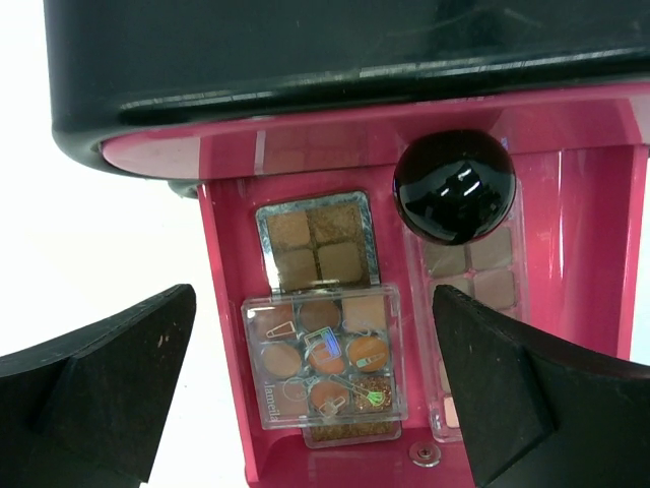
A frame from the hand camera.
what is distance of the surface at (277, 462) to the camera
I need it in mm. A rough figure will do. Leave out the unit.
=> 198
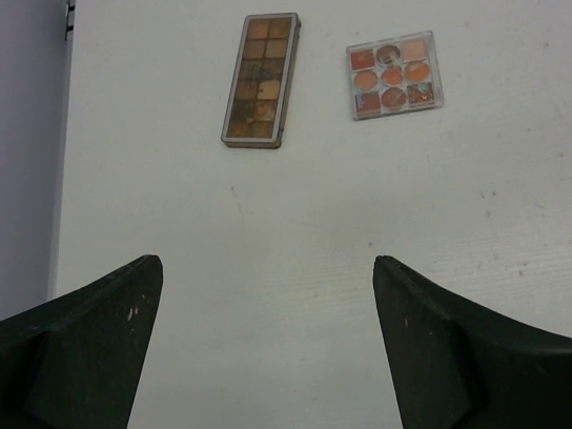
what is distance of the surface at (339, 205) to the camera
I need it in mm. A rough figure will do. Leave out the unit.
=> 320
